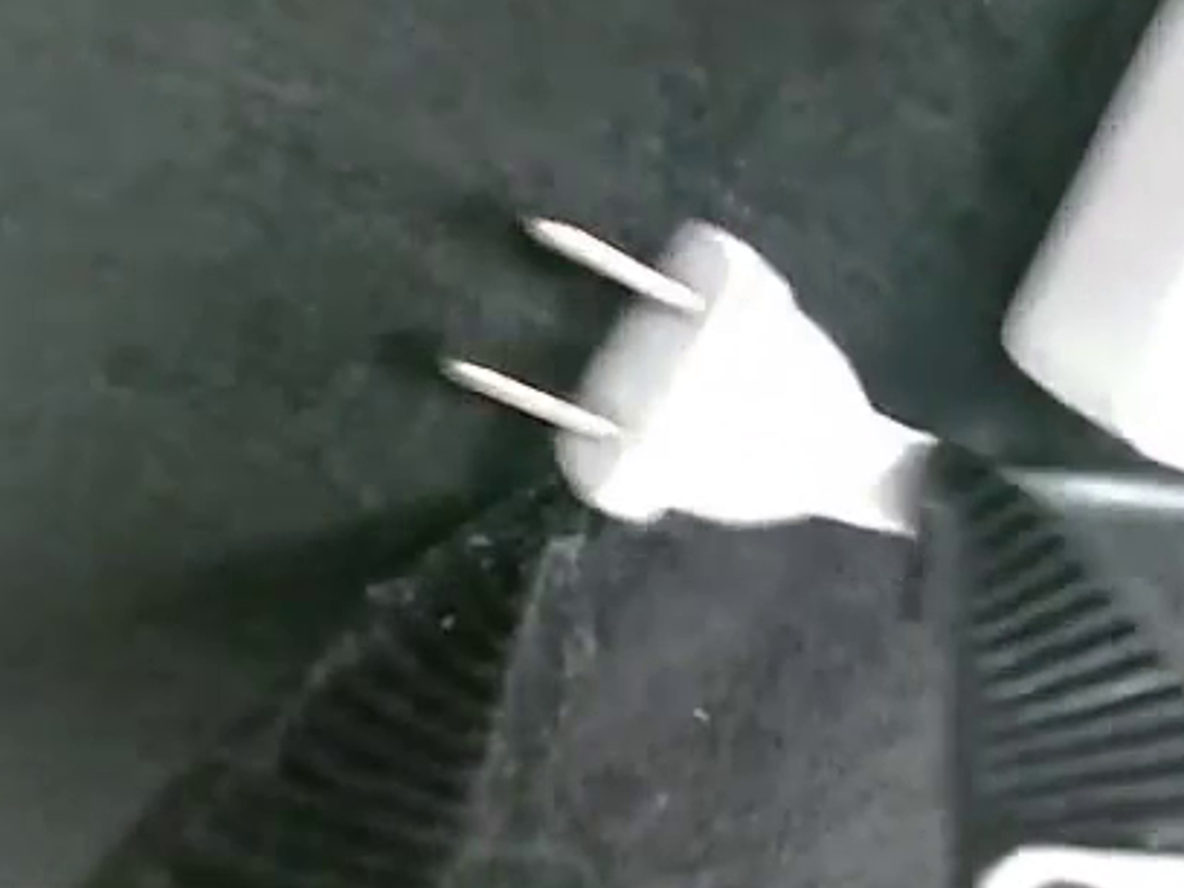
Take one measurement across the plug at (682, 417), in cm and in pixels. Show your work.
Physical size ≈ 2.4 cm
Endpoints: (595, 509), (793, 301)
Apparent size = √((793 - 595)² + (509 - 301)²) = 287 px
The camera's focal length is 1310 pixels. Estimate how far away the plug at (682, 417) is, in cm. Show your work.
Distance from the camera = focal length × physical size / apparent size = 1310 × 2.4 / 287 = 11.0 cm
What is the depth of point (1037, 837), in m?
0.08
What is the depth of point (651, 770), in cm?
13.7
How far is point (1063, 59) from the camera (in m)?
0.12
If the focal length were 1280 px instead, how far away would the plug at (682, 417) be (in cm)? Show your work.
Distance from the camera = focal length × physical size / apparent size = 1280 × 2.4 / 287 = 10.7 cm
